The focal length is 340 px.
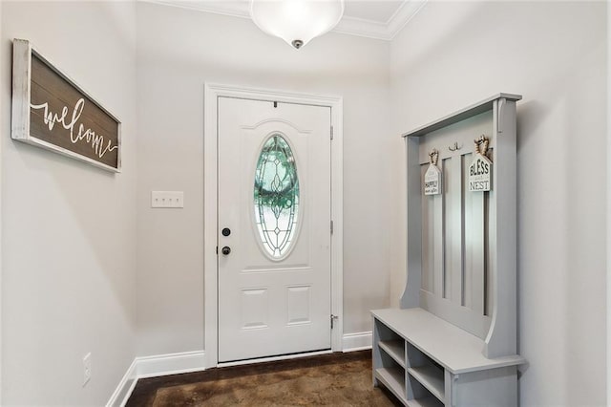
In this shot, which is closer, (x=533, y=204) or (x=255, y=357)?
(x=533, y=204)

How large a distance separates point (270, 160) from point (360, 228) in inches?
36.9

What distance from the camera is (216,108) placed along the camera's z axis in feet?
8.31

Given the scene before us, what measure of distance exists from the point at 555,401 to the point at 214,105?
8.51 feet

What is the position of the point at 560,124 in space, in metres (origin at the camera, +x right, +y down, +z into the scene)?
(1.11, -0.34, 1.49)

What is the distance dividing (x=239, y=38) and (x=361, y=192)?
1534mm

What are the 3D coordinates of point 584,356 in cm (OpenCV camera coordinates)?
(114, 62, 139)

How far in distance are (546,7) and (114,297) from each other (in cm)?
266

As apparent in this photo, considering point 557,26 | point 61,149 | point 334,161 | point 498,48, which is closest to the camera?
point 61,149

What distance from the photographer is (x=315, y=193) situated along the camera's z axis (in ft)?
9.02

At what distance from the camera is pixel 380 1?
2.53m

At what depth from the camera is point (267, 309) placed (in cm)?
265

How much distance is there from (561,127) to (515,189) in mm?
319

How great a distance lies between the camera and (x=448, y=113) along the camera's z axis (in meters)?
2.22

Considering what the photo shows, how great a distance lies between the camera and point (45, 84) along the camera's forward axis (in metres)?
1.16

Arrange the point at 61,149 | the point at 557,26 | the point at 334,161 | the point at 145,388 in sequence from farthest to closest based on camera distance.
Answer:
the point at 334,161 → the point at 145,388 → the point at 557,26 → the point at 61,149

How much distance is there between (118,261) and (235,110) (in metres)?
1.31

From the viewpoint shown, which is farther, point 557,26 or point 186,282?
point 186,282

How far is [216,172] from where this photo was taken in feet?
8.30

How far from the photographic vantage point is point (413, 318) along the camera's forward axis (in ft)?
6.97

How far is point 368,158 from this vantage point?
9.48 feet

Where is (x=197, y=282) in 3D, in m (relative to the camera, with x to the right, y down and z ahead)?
(-0.80, 0.58, 2.52)

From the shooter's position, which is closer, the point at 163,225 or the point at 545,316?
the point at 545,316
